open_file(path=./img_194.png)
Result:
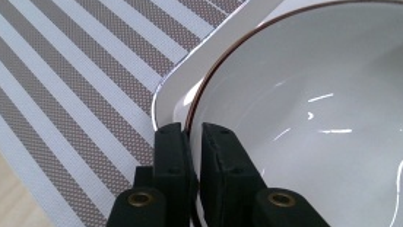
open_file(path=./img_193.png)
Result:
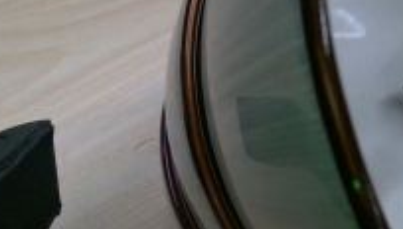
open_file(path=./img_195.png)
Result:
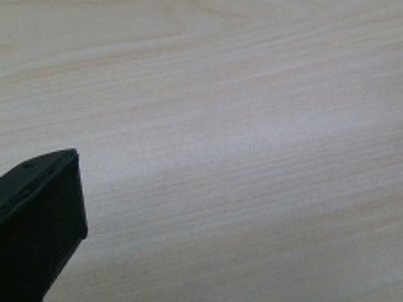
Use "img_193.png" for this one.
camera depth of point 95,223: 158 mm.
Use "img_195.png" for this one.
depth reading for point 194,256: 130 mm.
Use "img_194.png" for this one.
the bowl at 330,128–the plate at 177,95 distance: 79 mm.
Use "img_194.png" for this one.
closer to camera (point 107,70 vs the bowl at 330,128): The bowl at 330,128.
